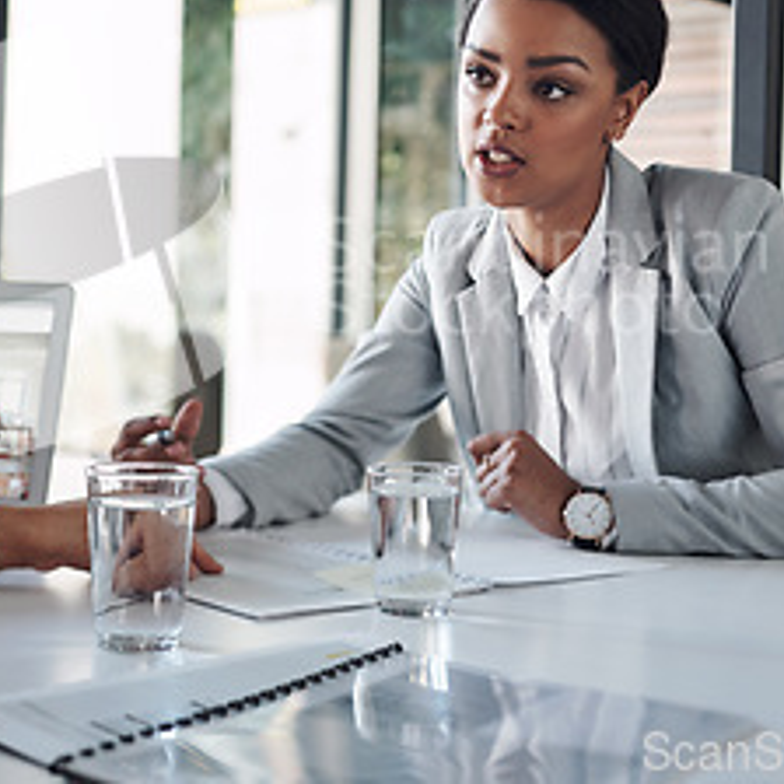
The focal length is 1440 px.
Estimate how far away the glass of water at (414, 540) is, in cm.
114.6
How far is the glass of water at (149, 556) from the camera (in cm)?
102.6
